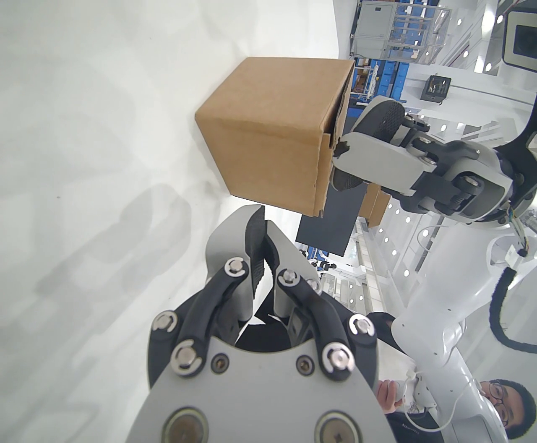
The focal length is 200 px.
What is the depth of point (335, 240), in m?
1.166
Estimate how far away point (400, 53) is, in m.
4.807
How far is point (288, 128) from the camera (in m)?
0.104
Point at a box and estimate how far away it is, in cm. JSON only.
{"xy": [271, 126], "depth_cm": 10.7}
